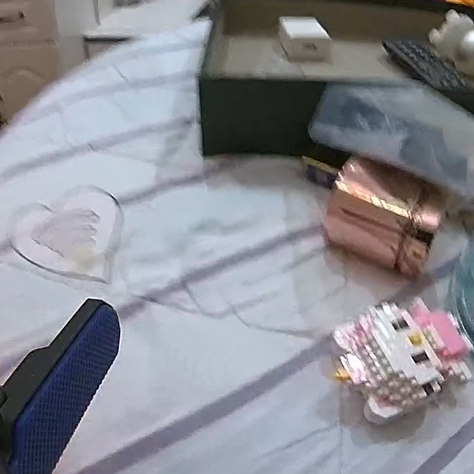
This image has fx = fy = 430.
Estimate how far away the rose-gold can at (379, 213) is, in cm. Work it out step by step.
Physical size: about 5.1 cm
Edge pixels: (332, 194), (434, 235)
Size in pixels = sqrt((434 - 332)^2 + (235 - 194)^2) = 110 px
Depth = focal length * physical size / size in pixels = 430 * 5.1 / 110 = 19.9 cm
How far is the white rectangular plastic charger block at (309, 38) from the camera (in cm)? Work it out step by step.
Physical size: about 4.6 cm
Edge pixels: (280, 38), (330, 38)
Size in pixels = 330 - 280 = 50 px
Depth = focal length * physical size / size in pixels = 430 * 4.6 / 50 = 39.6 cm
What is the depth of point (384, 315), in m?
0.158
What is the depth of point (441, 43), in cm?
40.8
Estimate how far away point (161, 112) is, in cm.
29.9
